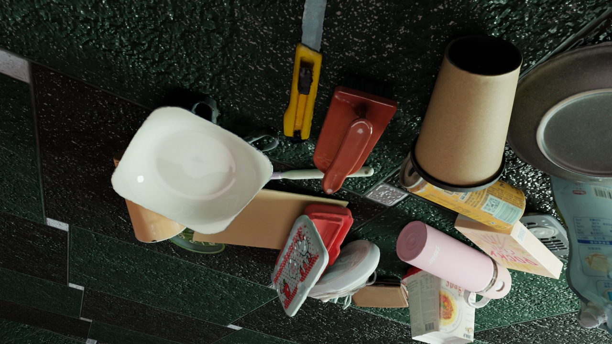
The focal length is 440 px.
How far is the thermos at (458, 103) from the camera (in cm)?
41.2
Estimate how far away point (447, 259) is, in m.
0.654
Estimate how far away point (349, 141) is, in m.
0.447
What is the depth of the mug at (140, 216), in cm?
60.8
